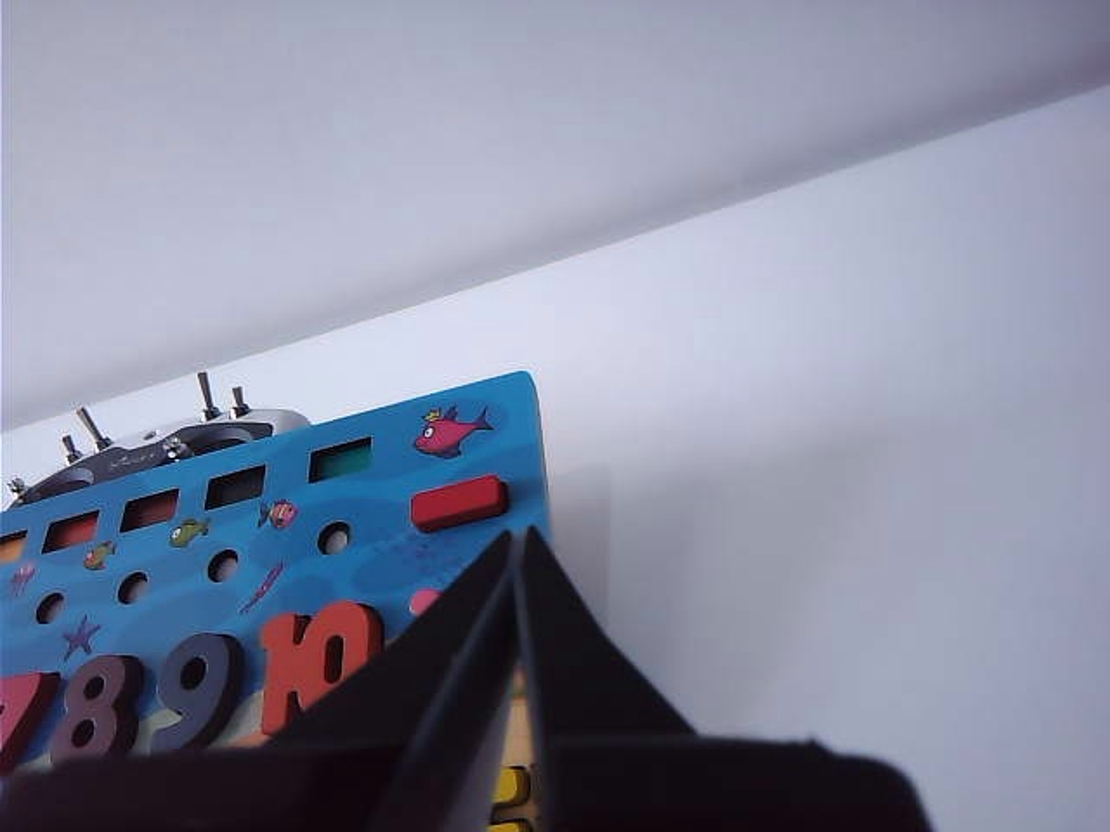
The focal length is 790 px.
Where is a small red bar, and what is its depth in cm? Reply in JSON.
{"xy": [462, 503], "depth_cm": 26.3}
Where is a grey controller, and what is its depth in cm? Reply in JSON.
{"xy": [165, 448], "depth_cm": 34.3}
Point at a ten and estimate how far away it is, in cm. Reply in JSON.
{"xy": [321, 659], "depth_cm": 24.6}
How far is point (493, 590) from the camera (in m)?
0.114
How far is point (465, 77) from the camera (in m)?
0.489
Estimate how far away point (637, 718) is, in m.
0.084
